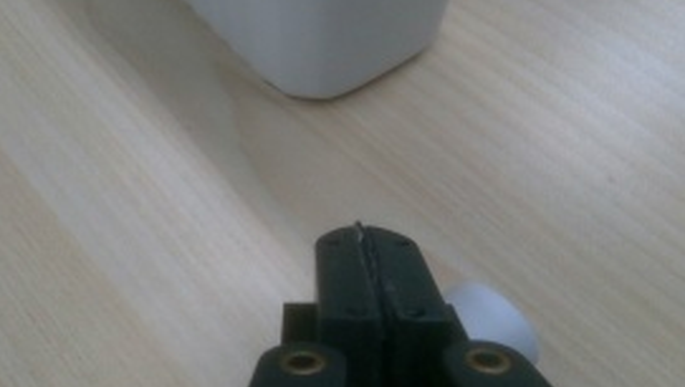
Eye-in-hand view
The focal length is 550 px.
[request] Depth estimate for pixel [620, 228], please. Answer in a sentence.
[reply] From the look of it, pixel [620, 228] is 0.166 metres from the camera.
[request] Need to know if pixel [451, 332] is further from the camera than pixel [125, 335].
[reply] no
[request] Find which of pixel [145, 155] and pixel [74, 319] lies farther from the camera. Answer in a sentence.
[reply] Comparing pixel [145, 155] with pixel [74, 319], the object at greater depth is pixel [145, 155].
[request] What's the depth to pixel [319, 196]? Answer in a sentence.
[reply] From where the picture was taken, pixel [319, 196] is about 0.161 metres away.
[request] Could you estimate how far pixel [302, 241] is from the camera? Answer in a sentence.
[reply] The camera's distance to pixel [302, 241] comes out to 0.152 metres.
